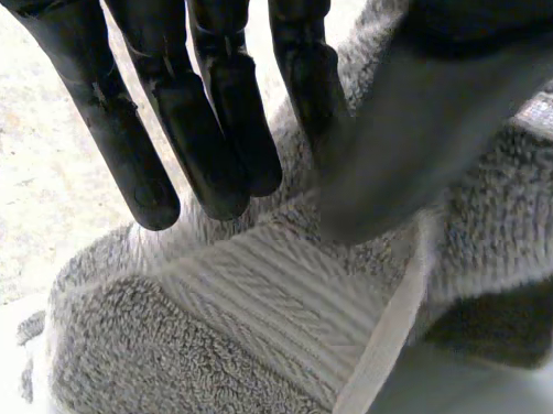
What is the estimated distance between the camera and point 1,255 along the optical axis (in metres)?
0.552

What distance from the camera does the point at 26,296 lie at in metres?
0.561

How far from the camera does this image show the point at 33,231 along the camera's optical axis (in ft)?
1.861

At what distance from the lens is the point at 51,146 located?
0.575m

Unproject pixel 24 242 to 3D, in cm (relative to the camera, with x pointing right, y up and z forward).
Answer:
(-32.6, -4.7, 56.3)

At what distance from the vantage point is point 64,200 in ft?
1.914

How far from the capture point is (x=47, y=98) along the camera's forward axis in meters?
0.573

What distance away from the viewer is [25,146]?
0.562 metres

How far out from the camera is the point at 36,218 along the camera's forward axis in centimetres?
56.9

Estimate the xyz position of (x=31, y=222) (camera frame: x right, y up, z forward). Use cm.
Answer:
(-31.9, -2.1, 56.6)
